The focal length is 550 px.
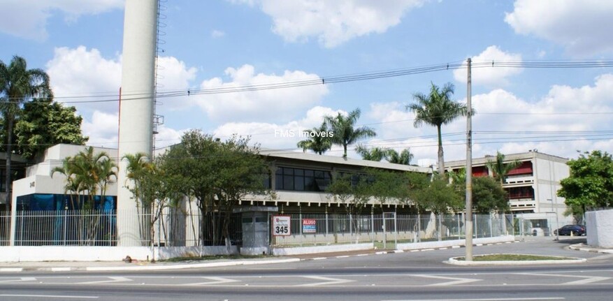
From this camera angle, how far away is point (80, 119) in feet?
163

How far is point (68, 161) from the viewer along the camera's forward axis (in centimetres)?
3288

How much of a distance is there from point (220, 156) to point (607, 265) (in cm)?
1836

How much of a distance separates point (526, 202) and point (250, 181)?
5639cm

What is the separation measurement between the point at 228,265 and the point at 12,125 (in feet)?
95.8

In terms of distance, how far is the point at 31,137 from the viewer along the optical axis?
44.7 metres

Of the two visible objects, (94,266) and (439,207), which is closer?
(94,266)

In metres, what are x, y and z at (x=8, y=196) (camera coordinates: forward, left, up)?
(41.34, 22.35, -3.45)

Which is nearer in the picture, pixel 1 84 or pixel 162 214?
pixel 162 214

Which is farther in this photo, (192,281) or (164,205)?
(164,205)

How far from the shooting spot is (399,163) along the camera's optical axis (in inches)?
2768

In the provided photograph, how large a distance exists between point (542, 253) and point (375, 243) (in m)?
12.3

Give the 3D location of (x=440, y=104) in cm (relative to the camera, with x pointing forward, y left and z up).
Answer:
(5131, -1241, 429)

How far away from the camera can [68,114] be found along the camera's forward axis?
48312 mm

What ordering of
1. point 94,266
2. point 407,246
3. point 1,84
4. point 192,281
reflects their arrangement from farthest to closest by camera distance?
point 1,84 → point 407,246 → point 94,266 → point 192,281

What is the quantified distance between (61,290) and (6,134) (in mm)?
35767

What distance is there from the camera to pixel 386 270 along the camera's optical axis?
68.7ft

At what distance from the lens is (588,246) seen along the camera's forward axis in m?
35.1

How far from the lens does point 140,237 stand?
30.6 metres

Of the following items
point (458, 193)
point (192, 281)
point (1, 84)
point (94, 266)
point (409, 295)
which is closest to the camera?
point (409, 295)

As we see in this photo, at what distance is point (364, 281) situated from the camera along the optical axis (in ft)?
54.4

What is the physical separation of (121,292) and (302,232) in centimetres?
1940

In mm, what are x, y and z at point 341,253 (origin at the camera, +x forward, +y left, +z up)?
(32844, -2079, -6154)
